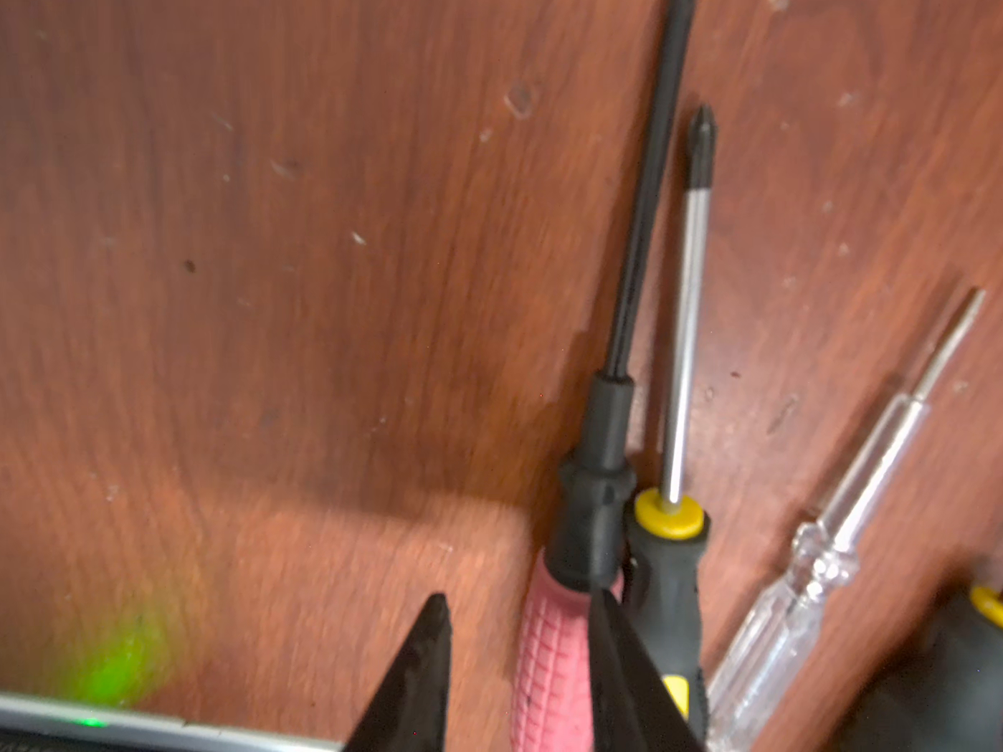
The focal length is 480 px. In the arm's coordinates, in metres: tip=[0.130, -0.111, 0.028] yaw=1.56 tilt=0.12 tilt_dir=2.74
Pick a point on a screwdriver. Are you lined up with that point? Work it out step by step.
Screwdriver: at (554, 643)
Where the gripper would land: (514, 523)
Offset right in the picture: about 0.008 m
Offset up in the picture: about -0.014 m
Picture right, in the arm's axes = (cos(yaw), sin(yaw)) = (cos(1.56), sin(1.56)) = (0.011, 1.000)
Picture up, in the arm's axes = (-sin(yaw), cos(yaw)) = (-1.000, 0.011)
Move = offset right * picture right + offset up * picture up = 0.008 * (0.011, 1.000) + (-0.014) * (-1.000, 0.011) = (0.014, 0.008) m
New position = tip + move = (0.130, -0.111) + (0.014, 0.008) = (0.144, -0.103) m
Distance to move = sqrt(0.014^2 + 0.008^2) = 0.016 m
Lined up (within 0.02 m)? 0.016 < 0.02, so yes
